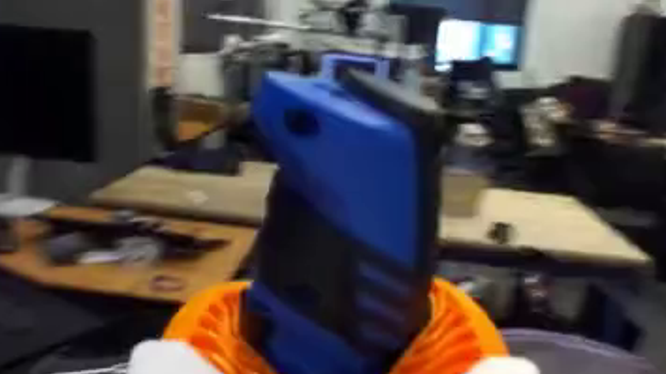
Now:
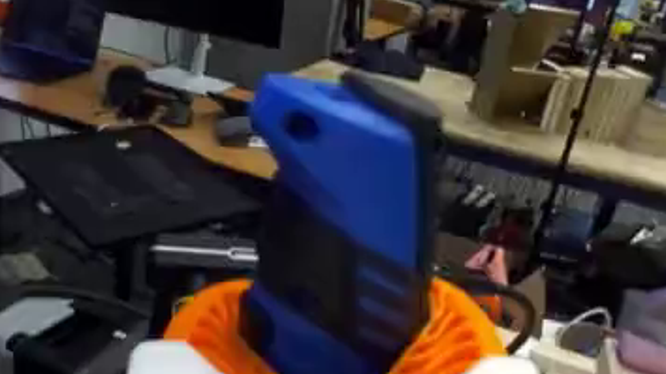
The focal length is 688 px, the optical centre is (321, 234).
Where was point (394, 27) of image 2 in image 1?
[206, 126]
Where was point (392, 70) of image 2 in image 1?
[212, 167]
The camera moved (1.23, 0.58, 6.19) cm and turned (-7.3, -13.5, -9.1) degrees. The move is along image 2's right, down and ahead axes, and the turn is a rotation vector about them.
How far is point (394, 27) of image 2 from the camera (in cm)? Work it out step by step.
Match in image 1: (206, 126)
Lens distortion: small
Corrected for the turn = (206, 126) rotated by (7.3, 13.5, 9.1) degrees = (394, 31)
Shift in y = 31 - 27 = 4 px, too small to triangulate
Estimated depth ≈ 348.3 cm
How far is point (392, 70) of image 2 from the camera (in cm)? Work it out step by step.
Match in image 1: (212, 167)
Lens distortion: small
Corrected for the turn = (212, 167) rotated by (7.3, 13.5, 9.1) degrees = (393, 74)
Shift in y = 74 - 70 = 4 px, too small to triangulate
Estimated depth ≈ 256.4 cm
